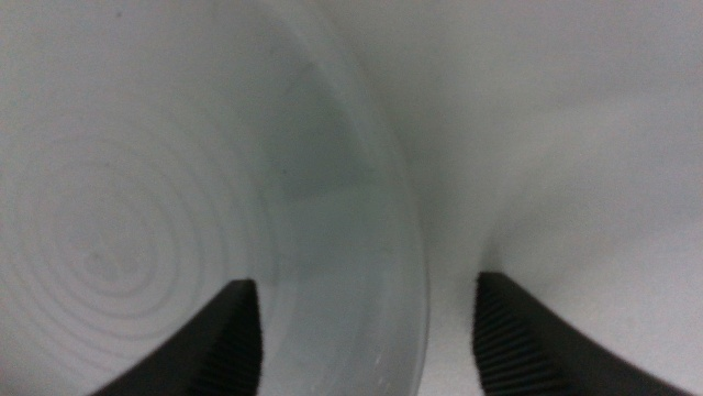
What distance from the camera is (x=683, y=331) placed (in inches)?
4.44

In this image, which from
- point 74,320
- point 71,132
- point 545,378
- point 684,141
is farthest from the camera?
point 74,320

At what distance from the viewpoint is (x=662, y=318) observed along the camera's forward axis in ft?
0.371

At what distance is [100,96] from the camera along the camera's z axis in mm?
130

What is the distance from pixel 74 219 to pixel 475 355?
0.116 m

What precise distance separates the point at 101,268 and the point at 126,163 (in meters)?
0.036

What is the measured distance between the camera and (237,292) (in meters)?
0.108

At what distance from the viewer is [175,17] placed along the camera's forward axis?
120mm

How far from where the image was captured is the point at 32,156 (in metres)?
0.141

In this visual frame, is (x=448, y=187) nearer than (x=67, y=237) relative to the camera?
Yes

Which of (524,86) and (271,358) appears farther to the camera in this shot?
(271,358)

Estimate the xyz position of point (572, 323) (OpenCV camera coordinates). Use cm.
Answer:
(5.3, 3.1, 12.0)

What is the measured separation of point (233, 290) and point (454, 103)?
64 mm

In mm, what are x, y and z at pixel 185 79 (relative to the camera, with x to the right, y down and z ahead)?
(-41, -29, 123)

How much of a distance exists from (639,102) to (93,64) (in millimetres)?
129

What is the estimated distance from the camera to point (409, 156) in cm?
11.8

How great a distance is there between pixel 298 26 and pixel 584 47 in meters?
0.062

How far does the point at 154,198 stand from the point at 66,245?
0.122ft

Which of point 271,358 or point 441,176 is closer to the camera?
point 441,176

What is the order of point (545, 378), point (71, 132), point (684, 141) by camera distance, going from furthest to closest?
point (71, 132), point (684, 141), point (545, 378)

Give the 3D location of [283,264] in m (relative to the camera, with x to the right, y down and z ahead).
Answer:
(-0.018, 0.018, 0.131)

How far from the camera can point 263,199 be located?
12.7 cm

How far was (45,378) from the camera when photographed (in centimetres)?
16.3
